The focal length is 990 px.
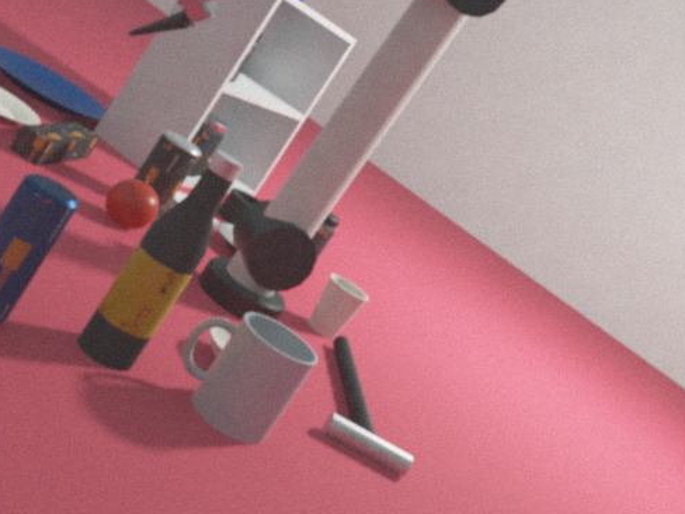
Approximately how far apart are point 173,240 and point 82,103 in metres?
1.040

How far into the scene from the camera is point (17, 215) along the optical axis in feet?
2.899

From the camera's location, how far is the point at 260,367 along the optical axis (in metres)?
0.986

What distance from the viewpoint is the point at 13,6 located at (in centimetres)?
245.3

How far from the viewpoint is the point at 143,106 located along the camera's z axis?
5.769 feet

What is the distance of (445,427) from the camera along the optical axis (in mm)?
1461

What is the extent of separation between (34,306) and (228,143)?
3.835 ft

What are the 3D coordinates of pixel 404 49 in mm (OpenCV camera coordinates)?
(82, -273, 1293)

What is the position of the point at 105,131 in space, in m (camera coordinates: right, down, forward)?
(-0.419, -0.224, 1.782)

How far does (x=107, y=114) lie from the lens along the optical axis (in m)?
1.782

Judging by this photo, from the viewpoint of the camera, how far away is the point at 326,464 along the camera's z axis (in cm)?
108.3

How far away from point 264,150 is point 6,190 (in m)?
0.900

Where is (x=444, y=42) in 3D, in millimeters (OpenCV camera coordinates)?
(136, -286, 1305)

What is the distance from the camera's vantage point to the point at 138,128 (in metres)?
1.762

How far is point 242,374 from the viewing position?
991 mm
